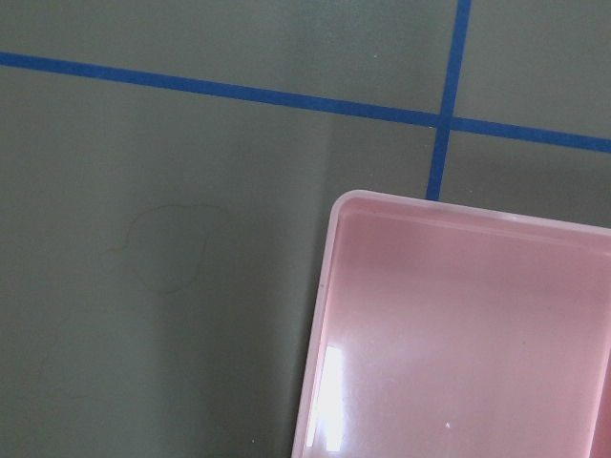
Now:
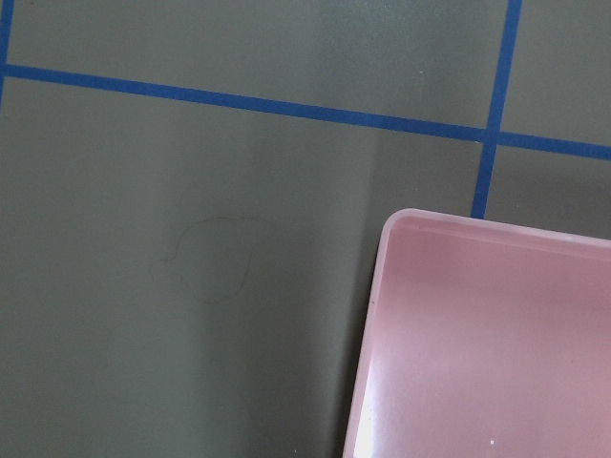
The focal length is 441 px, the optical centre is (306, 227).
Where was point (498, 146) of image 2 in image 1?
[452, 131]
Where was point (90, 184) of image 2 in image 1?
[34, 171]
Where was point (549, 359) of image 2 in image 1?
[502, 341]
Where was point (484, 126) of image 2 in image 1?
[437, 111]
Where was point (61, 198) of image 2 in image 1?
[3, 186]
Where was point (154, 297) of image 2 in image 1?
[104, 287]
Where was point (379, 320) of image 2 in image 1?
[335, 306]
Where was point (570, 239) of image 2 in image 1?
[515, 219]
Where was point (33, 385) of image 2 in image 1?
out of view
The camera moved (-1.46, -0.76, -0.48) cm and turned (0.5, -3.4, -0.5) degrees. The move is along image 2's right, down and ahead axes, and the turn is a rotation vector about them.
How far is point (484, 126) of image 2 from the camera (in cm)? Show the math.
In image 1: (437, 111)
Lens distortion: small
With the camera's turn undone = (437, 111) rotated by (-0.5, 3.4, 0.5) degrees = (467, 114)
Parallax in x = 467 - 484 = -17 px
Pixels from centre = 467 - 306 = 161 px
Depth = (focal length * move right - pixels from centre * move ahead) / parallax = (441 * (-1.46) - 161 * (-0.48)) / (-17) = (-643.86 - (-77.28)) / (-17) = -566.58 / (-17) = 33.3 cm
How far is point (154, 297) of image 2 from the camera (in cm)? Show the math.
In image 1: (104, 287)
Lens distortion: small
With the camera's turn undone = (104, 287) rotated by (-0.5, 3.4, 0.5) degrees = (134, 288)
Parallax in x = 134 - 154 = -20 px
Pixels from centre = 134 - 306 = -172 px
Depth = (focal length * move right - pixels from centre * move ahead) / parallax = (441 * (-1.46) - (-172) * (-0.48)) / (-20) = (-643.86 - 82.56) / (-20) = -726.42 / (-20) = 36.3 cm
